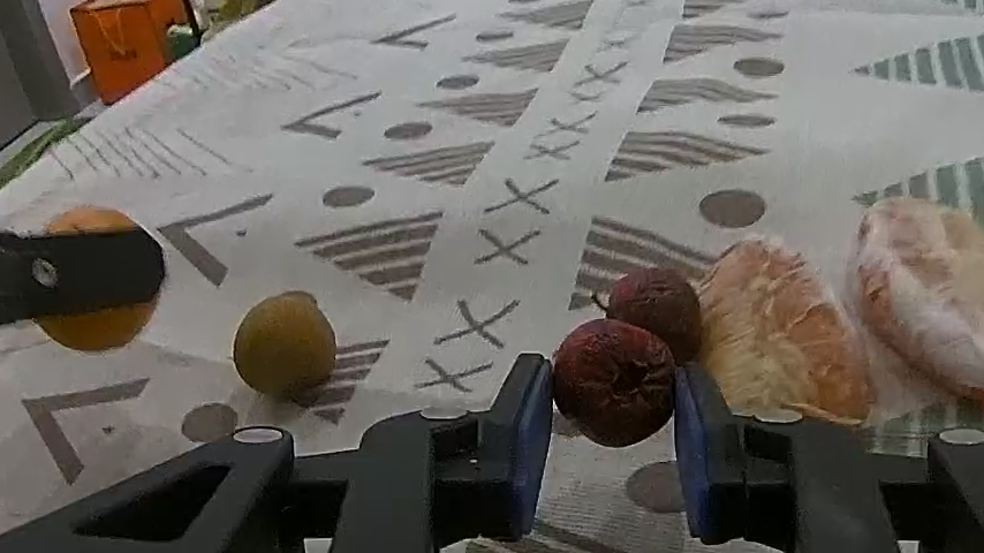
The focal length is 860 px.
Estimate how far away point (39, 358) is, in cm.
23.5
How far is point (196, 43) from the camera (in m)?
2.063
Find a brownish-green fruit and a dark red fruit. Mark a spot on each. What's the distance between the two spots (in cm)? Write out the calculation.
Brownish-green fruit: at (284, 354), depth: about 20.7 cm
Dark red fruit: at (617, 369), depth: about 13.0 cm
Difference across the image: about 8.8 cm
Depth difference = 20.7 - 13.0 = 7.7 cm
Distance = sqrt(difference across the image^2 + depth difference^2) = sqrt(8.8^2 + 7.7^2) = 11.7 cm
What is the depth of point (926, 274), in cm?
19.3
